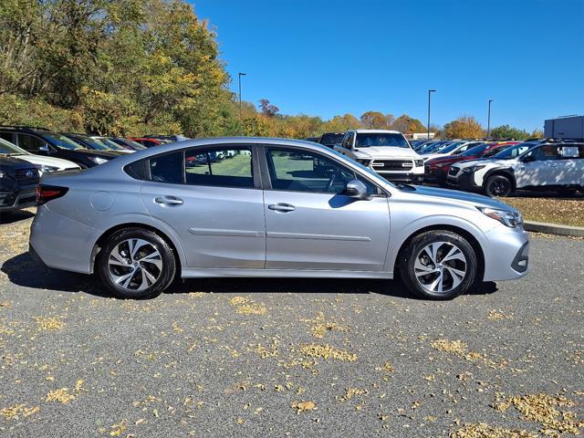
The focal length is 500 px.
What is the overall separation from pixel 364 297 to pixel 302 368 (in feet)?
5.45

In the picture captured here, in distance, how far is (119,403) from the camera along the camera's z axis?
303 centimetres

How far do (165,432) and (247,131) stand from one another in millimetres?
59071

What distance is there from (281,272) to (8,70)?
907 inches

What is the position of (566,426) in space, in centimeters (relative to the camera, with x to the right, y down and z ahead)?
(155, 117, 283)

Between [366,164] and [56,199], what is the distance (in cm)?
977

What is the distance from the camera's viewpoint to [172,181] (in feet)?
16.1

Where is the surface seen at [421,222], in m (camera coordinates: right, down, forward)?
(1.25, 0.03, 4.85)

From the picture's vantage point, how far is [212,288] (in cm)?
525

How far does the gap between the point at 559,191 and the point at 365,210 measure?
1107cm

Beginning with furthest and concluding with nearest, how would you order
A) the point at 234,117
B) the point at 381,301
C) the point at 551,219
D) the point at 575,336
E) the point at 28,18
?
the point at 234,117 > the point at 28,18 > the point at 551,219 > the point at 381,301 > the point at 575,336

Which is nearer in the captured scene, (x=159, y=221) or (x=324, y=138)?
(x=159, y=221)

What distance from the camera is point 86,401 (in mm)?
3049

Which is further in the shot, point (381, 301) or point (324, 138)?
point (324, 138)

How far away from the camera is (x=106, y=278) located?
190 inches

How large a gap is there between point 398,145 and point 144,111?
27159 millimetres

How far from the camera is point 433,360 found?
12.0ft

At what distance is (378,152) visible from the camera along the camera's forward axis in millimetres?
14031

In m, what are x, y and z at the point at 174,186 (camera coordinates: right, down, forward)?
(-1.14, -0.31, 4.86)

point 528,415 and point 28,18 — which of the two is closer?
point 528,415

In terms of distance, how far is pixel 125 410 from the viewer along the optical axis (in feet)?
9.72

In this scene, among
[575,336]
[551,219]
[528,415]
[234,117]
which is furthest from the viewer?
[234,117]

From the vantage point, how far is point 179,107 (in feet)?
130
